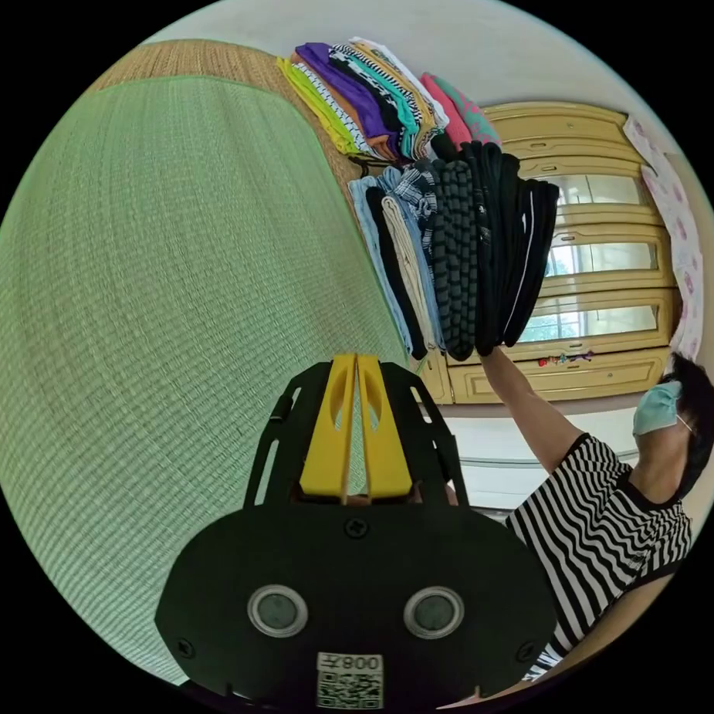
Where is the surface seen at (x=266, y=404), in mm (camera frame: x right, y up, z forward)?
(-110, -57, 249)

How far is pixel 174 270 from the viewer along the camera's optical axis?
0.548 ft

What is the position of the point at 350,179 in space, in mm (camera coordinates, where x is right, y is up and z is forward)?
(-18, 436, 434)

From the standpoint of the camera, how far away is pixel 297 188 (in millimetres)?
300

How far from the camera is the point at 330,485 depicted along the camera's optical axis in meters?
0.061

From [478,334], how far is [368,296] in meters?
0.285

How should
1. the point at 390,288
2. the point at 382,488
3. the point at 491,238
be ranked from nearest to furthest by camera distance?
the point at 382,488 < the point at 491,238 < the point at 390,288

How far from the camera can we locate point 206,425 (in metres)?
0.190

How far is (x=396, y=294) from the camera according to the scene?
1.626 ft

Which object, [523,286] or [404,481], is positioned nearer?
[404,481]

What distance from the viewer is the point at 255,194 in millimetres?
235

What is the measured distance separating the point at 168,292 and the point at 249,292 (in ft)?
0.315

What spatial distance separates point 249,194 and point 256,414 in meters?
0.290

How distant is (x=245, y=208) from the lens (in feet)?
0.737

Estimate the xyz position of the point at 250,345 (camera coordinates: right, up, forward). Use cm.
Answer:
(-12.6, 1.4, 24.0)

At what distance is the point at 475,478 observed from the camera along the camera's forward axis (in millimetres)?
1994

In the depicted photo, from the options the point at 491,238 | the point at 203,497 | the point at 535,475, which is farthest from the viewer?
the point at 535,475

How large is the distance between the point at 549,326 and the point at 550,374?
1.271 ft

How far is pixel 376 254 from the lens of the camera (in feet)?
1.536

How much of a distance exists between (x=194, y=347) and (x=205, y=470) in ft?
0.426

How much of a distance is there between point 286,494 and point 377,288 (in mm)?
474

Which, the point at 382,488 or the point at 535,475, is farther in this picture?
the point at 535,475

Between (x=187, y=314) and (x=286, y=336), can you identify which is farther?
(x=286, y=336)
